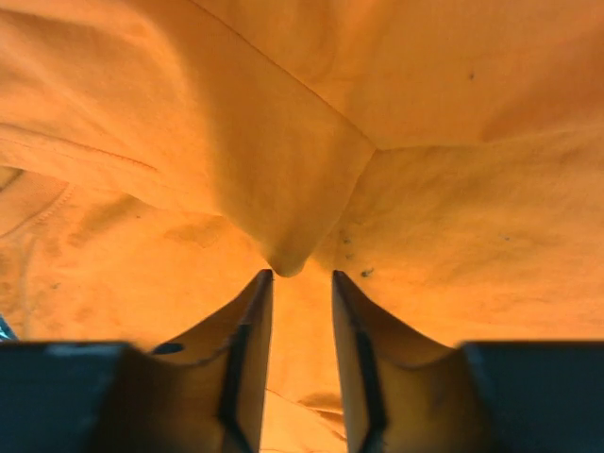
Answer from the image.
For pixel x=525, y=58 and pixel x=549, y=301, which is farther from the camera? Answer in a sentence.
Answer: The more distant is pixel x=549, y=301.
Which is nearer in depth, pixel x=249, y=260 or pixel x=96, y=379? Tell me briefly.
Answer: Pixel x=96, y=379, by the look of it.
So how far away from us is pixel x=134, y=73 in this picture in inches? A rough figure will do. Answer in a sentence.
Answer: I'd estimate 5 inches.
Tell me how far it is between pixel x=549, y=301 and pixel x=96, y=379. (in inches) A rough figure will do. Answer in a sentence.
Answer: The distance is about 7 inches.
